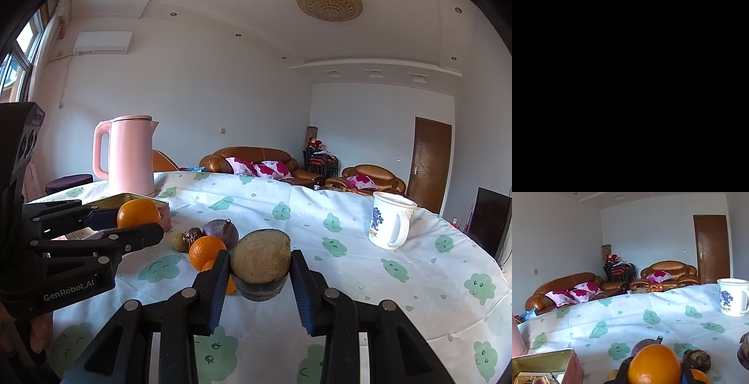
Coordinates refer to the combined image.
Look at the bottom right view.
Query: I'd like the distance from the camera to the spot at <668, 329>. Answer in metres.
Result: Approximately 0.363 m.
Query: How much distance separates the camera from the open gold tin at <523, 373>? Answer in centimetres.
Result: Its depth is about 24.3 cm.
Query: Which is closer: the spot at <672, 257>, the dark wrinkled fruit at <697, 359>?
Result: The dark wrinkled fruit at <697, 359> is closest.
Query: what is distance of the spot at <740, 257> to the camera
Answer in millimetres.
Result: 3262 mm.
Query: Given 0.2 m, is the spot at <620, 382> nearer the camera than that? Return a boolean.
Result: true
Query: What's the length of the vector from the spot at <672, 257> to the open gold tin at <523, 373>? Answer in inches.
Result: Approximately 171.8 in.
